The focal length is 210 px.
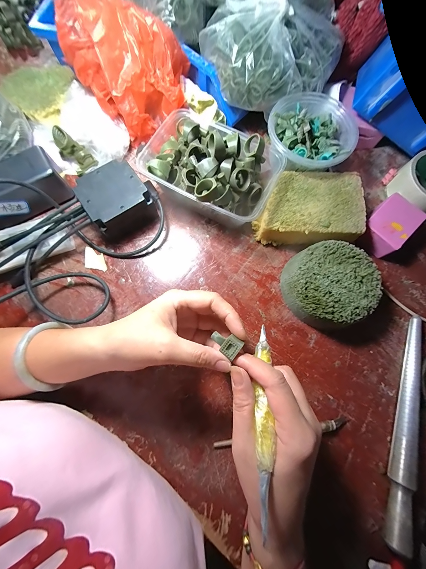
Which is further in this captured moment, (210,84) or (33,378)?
(210,84)

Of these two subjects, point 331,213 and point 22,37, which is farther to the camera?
point 22,37

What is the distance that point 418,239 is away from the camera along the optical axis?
12.25 inches

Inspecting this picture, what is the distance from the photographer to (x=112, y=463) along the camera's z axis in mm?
186

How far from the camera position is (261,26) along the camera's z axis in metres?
0.253

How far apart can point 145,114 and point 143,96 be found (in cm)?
1.9

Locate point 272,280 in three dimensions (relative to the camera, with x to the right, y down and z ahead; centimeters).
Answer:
(8.3, -0.5, 29.5)

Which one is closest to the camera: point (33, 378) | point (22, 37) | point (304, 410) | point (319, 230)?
point (304, 410)

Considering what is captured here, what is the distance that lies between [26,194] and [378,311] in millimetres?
488

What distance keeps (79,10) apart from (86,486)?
45.3cm

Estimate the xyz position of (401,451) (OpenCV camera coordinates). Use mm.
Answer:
(204, 181, 233)

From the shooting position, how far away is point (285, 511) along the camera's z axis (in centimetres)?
15.5

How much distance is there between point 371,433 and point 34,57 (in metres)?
0.780

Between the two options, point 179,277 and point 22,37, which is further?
point 22,37

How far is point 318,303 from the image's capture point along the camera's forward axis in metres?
0.247

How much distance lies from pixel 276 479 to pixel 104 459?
0.466ft

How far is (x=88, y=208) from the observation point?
0.265 meters

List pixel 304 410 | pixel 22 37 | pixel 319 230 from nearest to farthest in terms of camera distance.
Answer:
pixel 304 410 → pixel 319 230 → pixel 22 37

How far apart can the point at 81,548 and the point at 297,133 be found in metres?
0.439

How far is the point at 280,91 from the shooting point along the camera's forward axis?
0.922 ft

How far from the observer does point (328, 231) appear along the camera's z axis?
0.880 ft

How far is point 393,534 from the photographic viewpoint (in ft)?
0.706

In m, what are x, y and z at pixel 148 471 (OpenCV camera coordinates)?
(-0.062, 0.179, 0.206)
